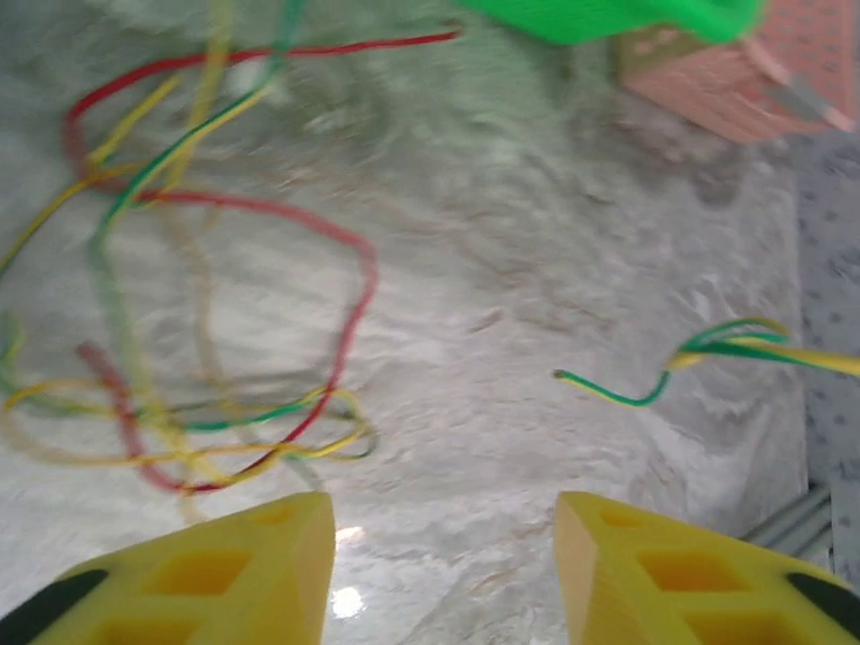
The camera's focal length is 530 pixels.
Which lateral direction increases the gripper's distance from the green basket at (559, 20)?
left
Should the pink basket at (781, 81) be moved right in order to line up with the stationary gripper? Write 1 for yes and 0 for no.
0
